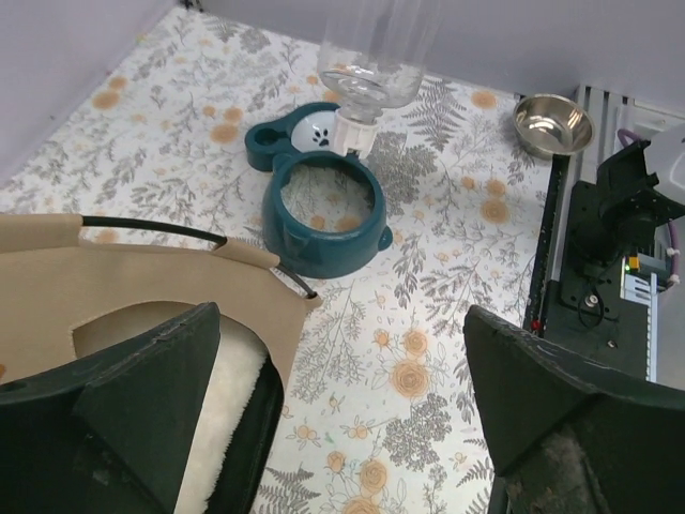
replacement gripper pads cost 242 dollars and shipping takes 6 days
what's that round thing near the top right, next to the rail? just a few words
a shiny metal bowl

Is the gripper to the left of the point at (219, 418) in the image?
no

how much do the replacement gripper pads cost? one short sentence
the replacement gripper pads cost 242 dollars.

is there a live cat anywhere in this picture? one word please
no

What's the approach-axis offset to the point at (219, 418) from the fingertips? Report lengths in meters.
0.045

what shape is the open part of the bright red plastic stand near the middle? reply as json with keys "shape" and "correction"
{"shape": "round", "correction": "the stand is dark teal, not bright red"}

